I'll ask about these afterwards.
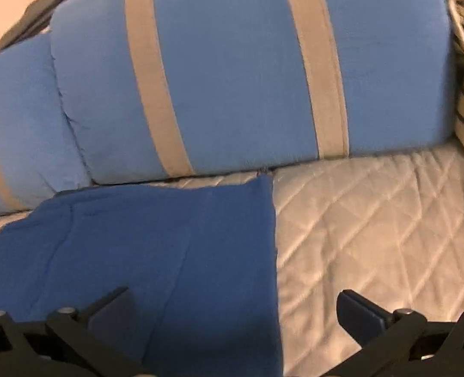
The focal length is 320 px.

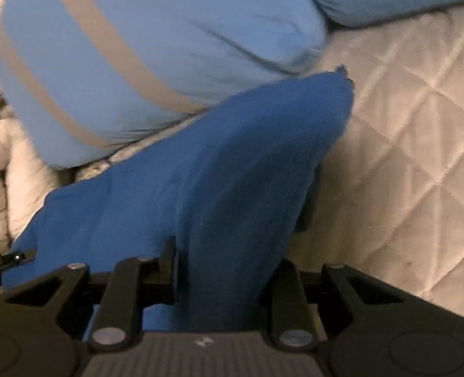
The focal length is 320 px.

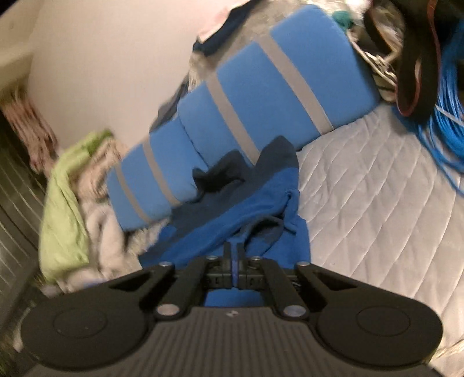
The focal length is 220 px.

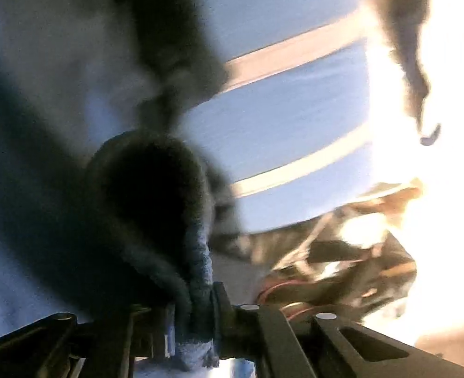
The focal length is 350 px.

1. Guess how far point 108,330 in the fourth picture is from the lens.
I'd say 81 millimetres.
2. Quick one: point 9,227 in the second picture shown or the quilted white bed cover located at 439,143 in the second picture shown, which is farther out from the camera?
Point 9,227 in the second picture shown, by depth.
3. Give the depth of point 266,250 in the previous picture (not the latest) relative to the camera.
Maybe 355 millimetres.
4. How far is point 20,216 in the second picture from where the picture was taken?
528 millimetres or so.
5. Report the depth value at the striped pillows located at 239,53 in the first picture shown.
Depth: 349 millimetres.
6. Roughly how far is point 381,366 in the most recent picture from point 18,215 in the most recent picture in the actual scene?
That's roughly 196 millimetres.
